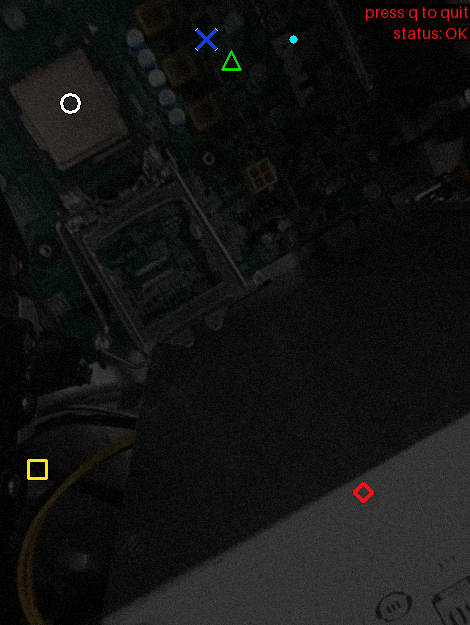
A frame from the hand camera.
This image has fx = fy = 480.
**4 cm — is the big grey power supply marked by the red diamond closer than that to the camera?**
Nope

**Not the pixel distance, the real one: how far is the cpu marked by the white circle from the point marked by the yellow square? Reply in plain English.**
I get 16.1 cm.

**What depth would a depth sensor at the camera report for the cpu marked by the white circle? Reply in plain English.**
18.1 cm or so.

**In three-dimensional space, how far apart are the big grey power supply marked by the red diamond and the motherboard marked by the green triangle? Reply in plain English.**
It comes to 17.4 cm.

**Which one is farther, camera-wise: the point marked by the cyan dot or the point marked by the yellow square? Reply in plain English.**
I'd go with the point marked by the yellow square.

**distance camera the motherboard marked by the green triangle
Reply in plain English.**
It's about 18.9 cm away.

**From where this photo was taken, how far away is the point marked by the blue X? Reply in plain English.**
The depth is 18.7 cm.

